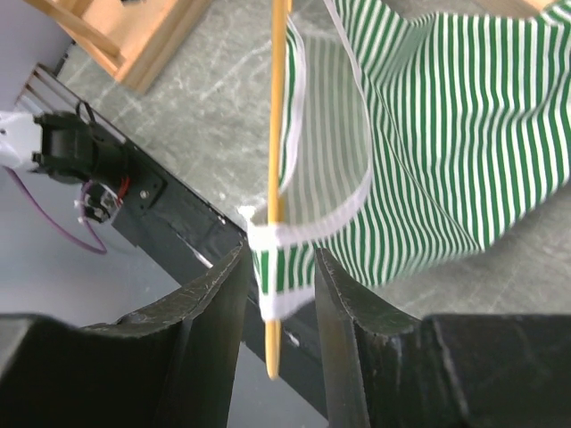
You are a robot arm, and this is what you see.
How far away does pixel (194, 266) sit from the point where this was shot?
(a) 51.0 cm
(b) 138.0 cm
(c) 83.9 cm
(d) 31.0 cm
a
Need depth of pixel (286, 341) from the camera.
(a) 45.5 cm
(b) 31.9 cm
a
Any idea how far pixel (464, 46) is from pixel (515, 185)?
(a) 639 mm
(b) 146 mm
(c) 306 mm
b
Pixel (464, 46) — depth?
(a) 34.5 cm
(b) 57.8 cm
a
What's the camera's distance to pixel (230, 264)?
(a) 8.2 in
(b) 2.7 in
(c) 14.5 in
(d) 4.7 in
d
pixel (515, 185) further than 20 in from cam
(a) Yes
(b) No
b
